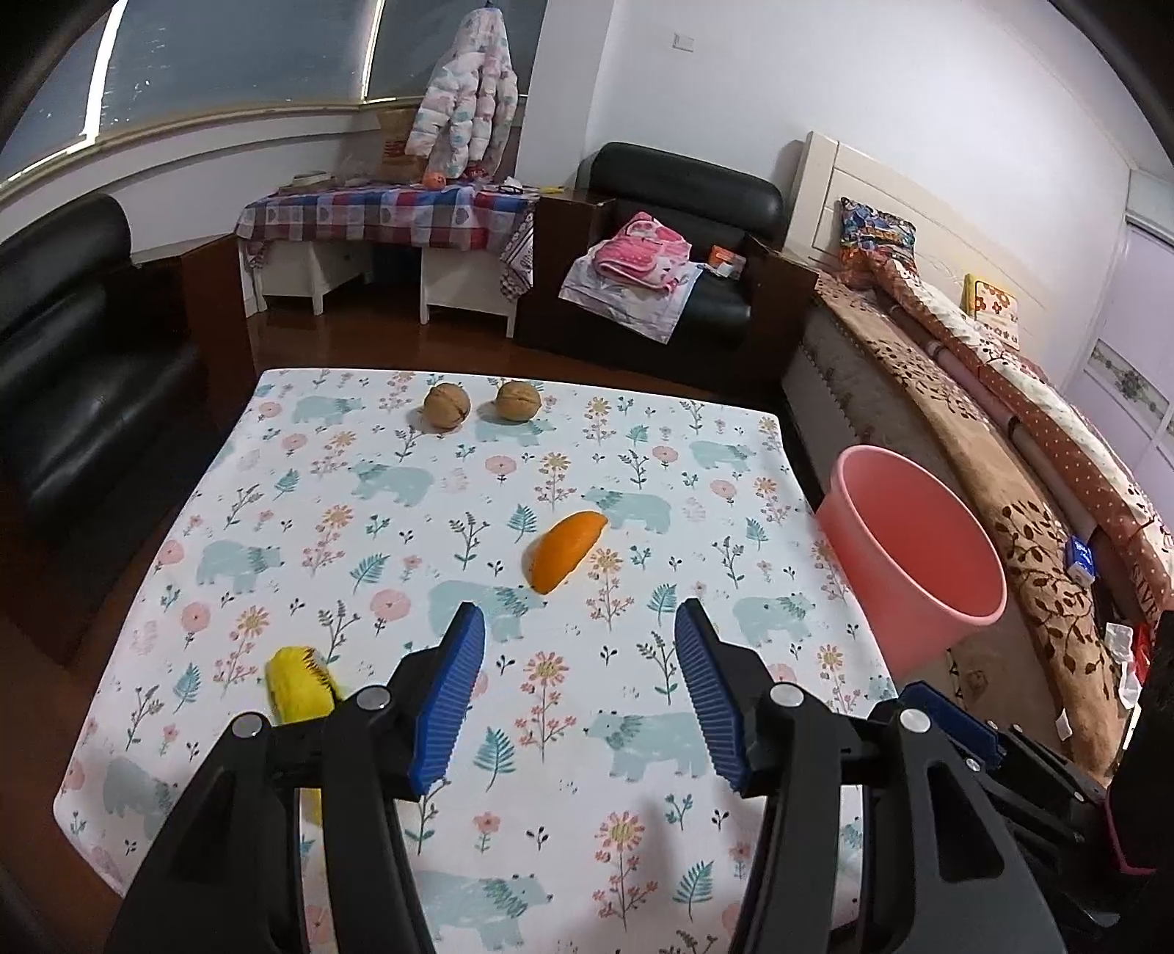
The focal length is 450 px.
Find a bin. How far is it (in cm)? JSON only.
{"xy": [918, 558], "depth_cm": 41.1}
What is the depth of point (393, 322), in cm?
156.6
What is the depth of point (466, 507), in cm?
29.8
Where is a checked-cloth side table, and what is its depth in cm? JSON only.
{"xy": [382, 221], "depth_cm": 124.9}
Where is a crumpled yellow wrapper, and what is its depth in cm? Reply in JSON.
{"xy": [298, 687], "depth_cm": 16.5}
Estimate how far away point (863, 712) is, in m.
0.221
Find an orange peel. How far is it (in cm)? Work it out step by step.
Pixel: (566, 551)
Edges: (532, 585), (592, 510)
Apparent span = √((592 - 532)² + (585 - 510)²) = 96 px
True span ≈ 5.9 cm
Distance from the camera = focal length · true span / apparent span = 450 · 5.9 / 96 = 27.7 cm
